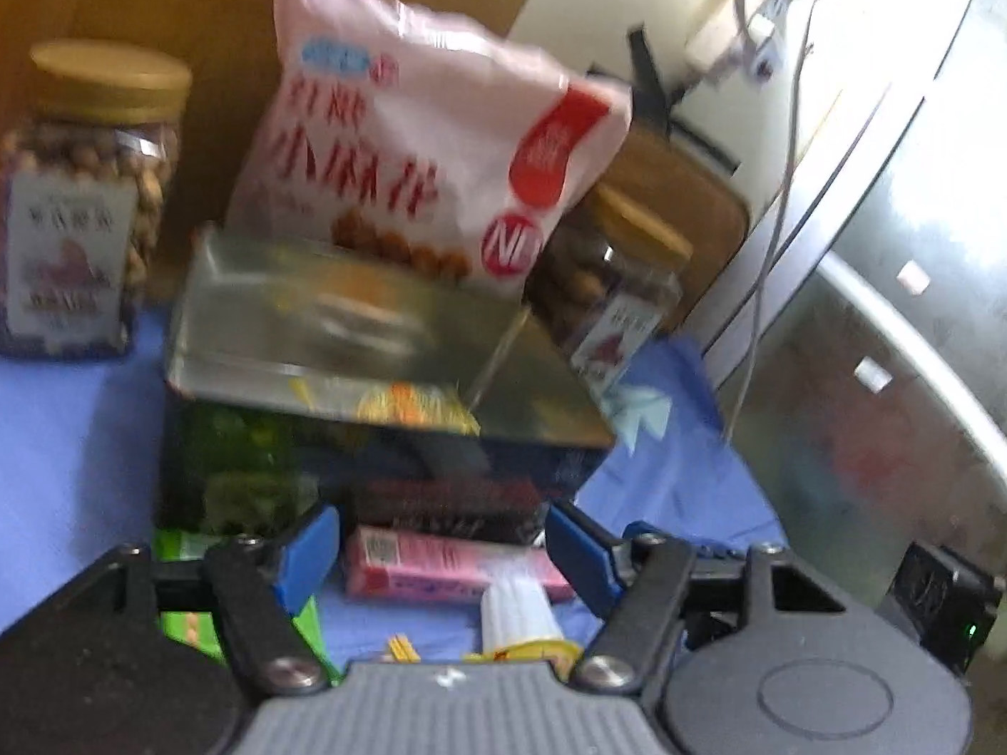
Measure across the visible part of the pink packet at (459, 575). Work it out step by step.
Real size ≈ 2.8 cm
Edges: (457, 601), (462, 540)
Apparent size = sqrt((462 - 457)^2 + (601 - 540)^2) = 61 px
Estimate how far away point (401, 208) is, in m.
0.27
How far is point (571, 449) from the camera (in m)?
0.23
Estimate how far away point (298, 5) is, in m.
0.21
